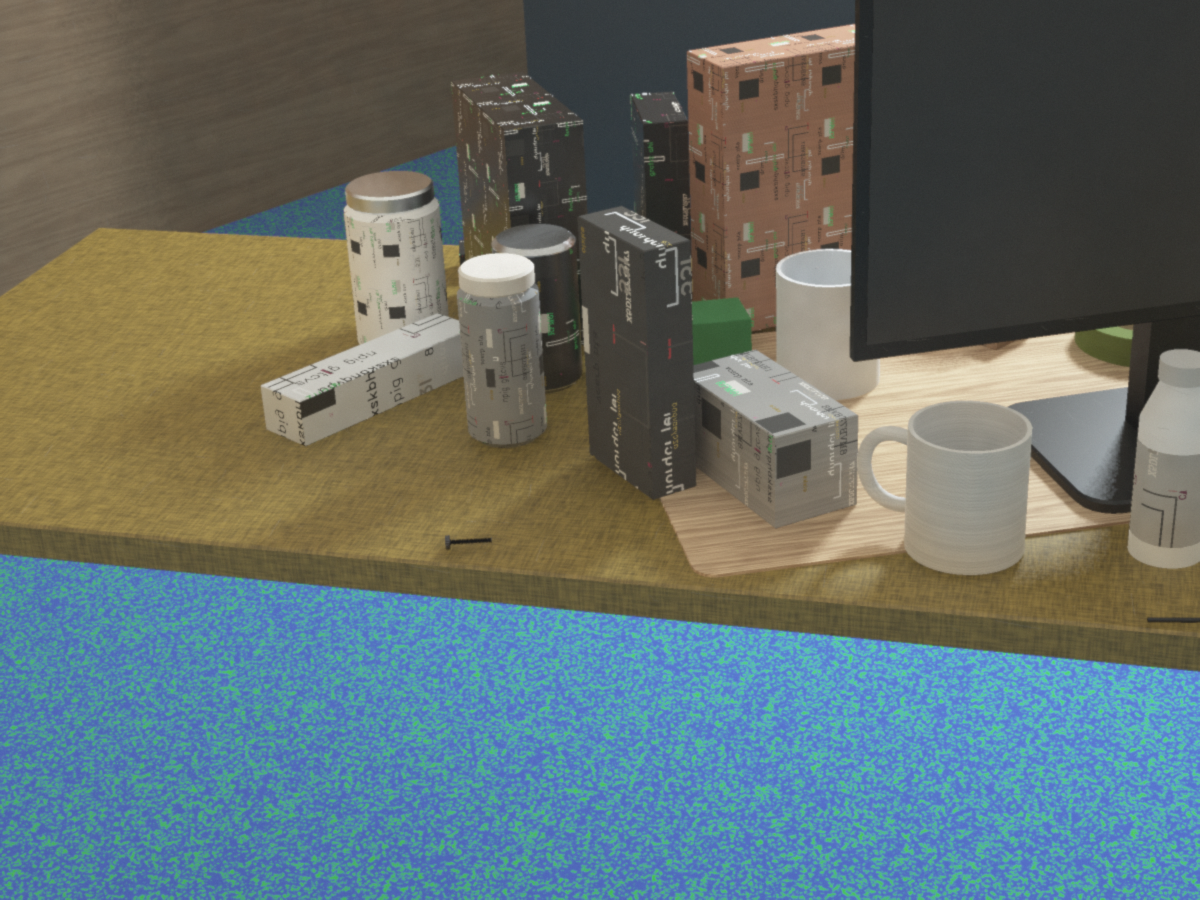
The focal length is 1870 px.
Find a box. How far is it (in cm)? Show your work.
Pixel: (638, 349)
Edges: (633, 212), (647, 495)
Span in the image = sqrt((647 - 633)^2 + (495 - 212)^2) = 283 px
Physical span ≈ 19.8 cm
Depth = focal length * physical span / span in the image = 1870 * 19.8 / 283 = 130.8 cm
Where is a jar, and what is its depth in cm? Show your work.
Pixel: (394, 251)
Edges: (387, 171), (404, 326)
Span in the image = sqrt((404 - 387)^2 + (326 - 171)^2) = 156 px
Physical span ≈ 12.9 cm
Depth = focal length * physical span / span in the image = 1870 * 12.9 / 156 = 154.6 cm
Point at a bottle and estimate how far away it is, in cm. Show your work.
Pixel: (1169, 467)
Edges: (1164, 352), (1164, 567)
Span in the image = 567 - 352 = 215 px
Physical span ≈ 14.2 cm
Depth = focal length * physical span / span in the image = 1870 * 14.2 / 215 = 123.5 cm
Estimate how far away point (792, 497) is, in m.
1.262
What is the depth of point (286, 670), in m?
2.275
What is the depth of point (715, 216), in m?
1.534
